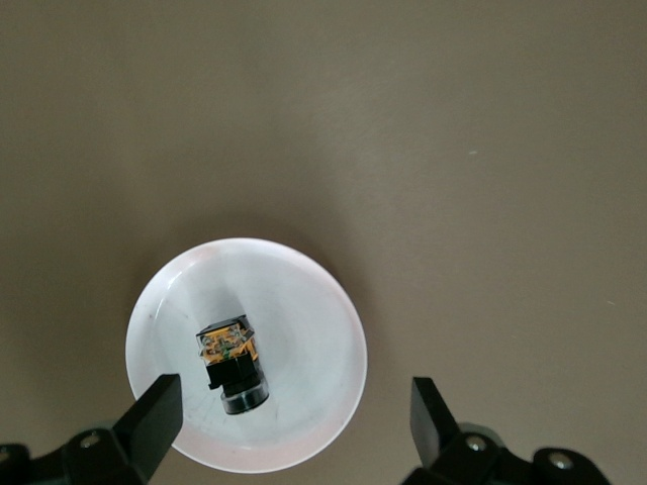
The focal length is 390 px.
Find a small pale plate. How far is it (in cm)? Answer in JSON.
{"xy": [301, 315], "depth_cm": 30.7}
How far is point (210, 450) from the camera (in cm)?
31.2
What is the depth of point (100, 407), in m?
0.327
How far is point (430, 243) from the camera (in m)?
0.303
